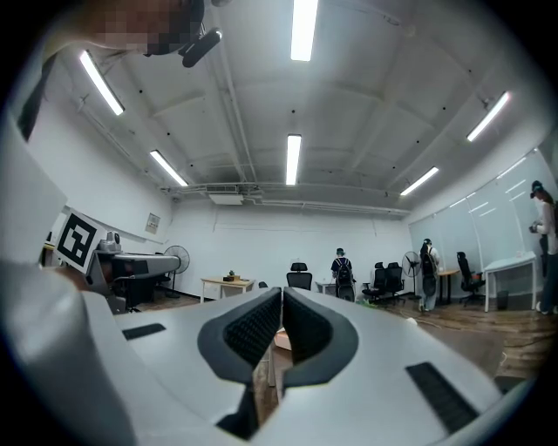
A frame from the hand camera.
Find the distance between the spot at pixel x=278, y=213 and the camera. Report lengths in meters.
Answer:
3.94 m
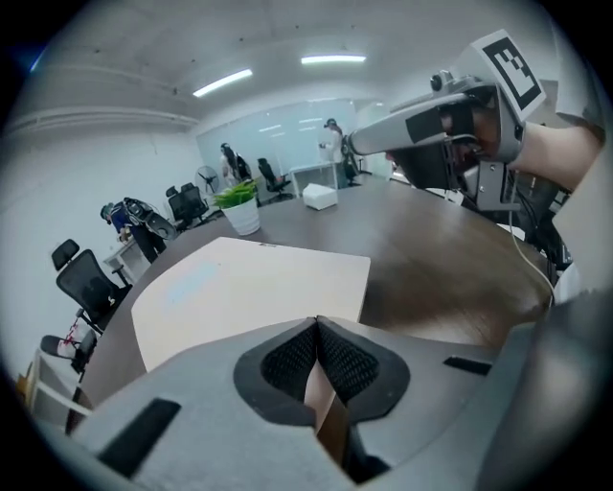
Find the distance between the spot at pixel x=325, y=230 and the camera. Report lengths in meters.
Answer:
0.39 m
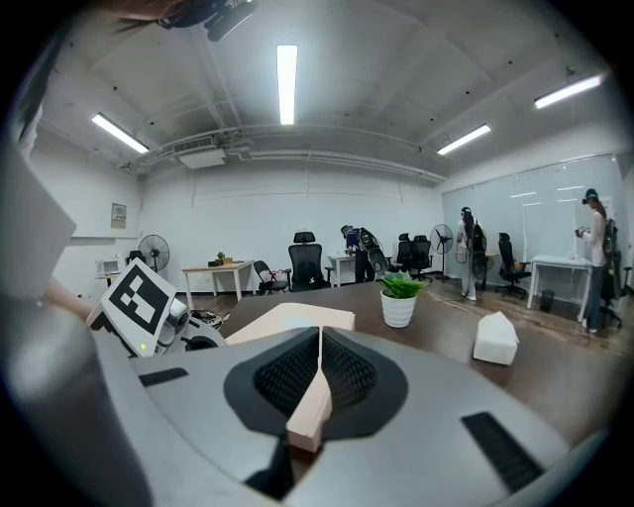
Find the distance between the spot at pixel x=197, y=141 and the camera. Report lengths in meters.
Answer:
1.86 m
